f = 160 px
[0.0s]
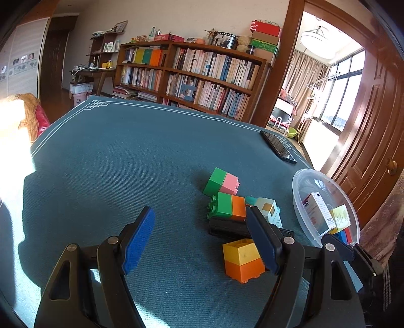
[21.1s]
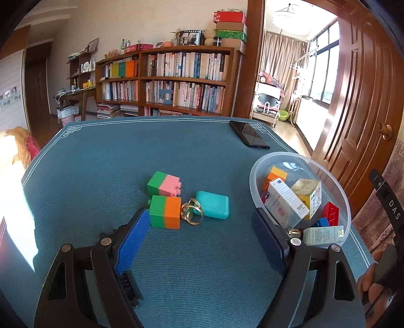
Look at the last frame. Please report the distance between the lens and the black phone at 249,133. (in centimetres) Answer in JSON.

{"value_cm": 44.1}

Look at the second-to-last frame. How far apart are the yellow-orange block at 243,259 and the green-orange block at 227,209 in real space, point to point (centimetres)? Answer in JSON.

{"value_cm": 6.6}

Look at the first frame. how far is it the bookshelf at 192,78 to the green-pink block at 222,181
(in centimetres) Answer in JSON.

{"value_cm": 121.0}

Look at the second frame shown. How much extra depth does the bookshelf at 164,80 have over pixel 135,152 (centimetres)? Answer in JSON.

{"value_cm": 81.7}

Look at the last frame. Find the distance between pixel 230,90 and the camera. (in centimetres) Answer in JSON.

{"value_cm": 97.0}

